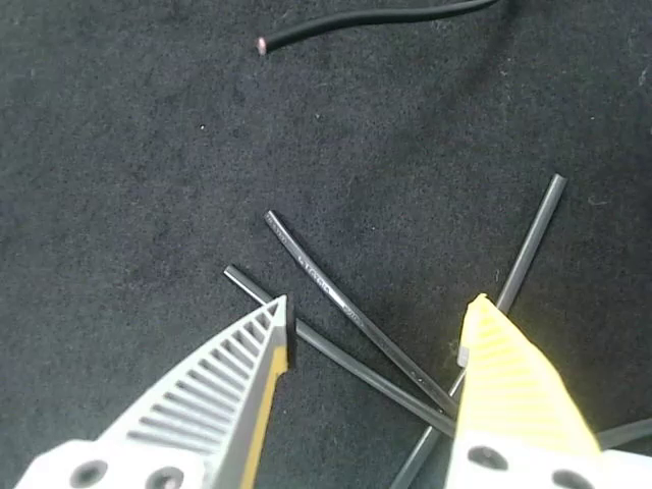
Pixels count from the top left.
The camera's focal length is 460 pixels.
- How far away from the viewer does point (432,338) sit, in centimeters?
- 15.9 centimeters
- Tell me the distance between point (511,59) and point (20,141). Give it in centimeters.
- 19.4 centimeters
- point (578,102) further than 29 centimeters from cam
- No
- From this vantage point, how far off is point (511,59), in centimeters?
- 17.3 centimeters
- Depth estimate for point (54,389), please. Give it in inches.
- 6.7 inches
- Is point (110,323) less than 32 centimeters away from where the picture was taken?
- Yes
